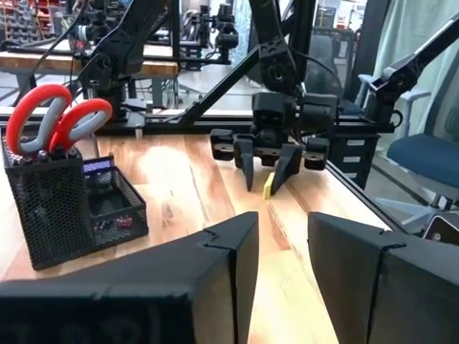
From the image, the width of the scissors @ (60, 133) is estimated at 57 millimeters.
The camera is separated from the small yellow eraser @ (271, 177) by 453 millimeters.
